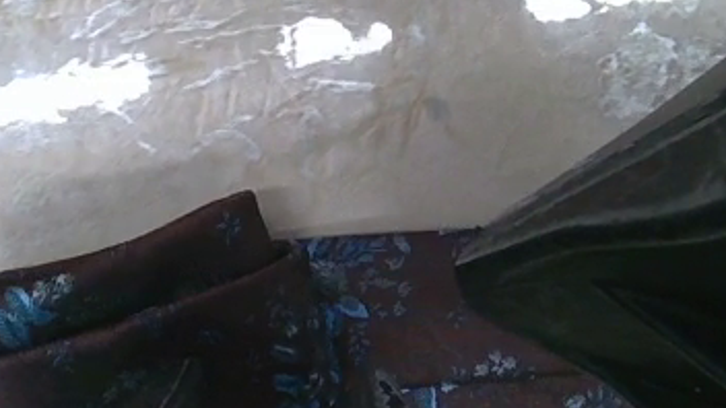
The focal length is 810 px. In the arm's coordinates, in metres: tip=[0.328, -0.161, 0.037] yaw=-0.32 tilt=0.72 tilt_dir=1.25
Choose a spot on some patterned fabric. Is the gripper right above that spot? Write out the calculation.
Patterned fabric: pixel (31, 355)
Spot straight below the gripper: (278, 382)
Offset right in the image ≈ -0.040 m
Offset up in the image ≈ 0.009 m
Image right, in the arm's axes = (cos(yaw), sin(yaw)) = (cos(-0.32), sin(-0.32)) = (0.949, -0.315)
Image up, in the arm's axes = (-sin(yaw), cos(yaw)) = (0.315, 0.949)
Move = offset right × image right + offset up × image up = -0.040 × (0.949, -0.315) + 0.009 × (0.315, 0.949) = (-0.035, 0.021) m
Goal = tip + move = (0.328, -0.161) + (-0.035, 0.021) = (0.293, -0.140) m
Length of the move = √((-0.035)² + 0.021²) = 0.041 m
Lined up (within 0.02 m)? 0.041 ≥ 0.02, so no
